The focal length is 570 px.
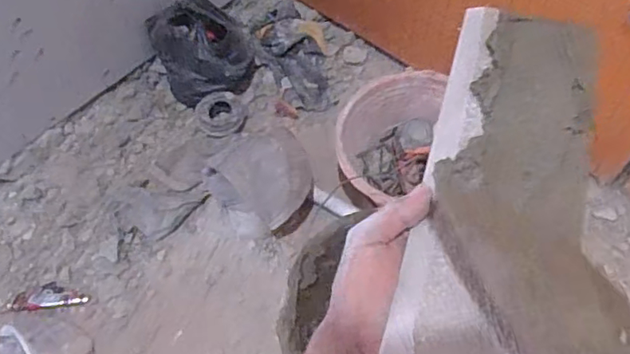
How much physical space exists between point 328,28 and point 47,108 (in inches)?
22.55

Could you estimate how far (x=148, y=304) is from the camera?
2.953ft

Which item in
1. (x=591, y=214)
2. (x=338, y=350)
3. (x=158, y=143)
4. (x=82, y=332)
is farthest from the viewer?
(x=158, y=143)

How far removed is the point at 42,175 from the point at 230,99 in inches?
14.70

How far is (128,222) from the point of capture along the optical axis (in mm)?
954

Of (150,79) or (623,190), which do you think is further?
(150,79)

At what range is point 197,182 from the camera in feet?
3.298

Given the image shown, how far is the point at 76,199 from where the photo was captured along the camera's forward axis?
1004mm

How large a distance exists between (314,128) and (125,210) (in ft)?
1.238

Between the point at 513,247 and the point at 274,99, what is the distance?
2.666 feet

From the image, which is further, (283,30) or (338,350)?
(283,30)

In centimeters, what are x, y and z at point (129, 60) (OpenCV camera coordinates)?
(-36.1, -22.6, 109.4)

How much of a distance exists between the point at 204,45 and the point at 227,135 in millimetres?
169

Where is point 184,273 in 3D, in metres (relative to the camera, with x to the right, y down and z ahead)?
(-0.212, 0.156, 0.926)

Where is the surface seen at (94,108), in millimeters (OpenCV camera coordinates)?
(-430, -133, 1097)

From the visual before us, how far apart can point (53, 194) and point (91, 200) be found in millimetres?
73

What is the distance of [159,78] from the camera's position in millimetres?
1141

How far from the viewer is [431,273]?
0.383 m

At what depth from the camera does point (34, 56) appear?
36.81 inches

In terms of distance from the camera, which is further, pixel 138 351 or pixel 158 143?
pixel 158 143

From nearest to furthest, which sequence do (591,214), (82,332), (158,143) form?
(82,332) → (591,214) → (158,143)

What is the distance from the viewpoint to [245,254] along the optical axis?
3.068ft

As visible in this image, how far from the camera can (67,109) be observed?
105.0 cm
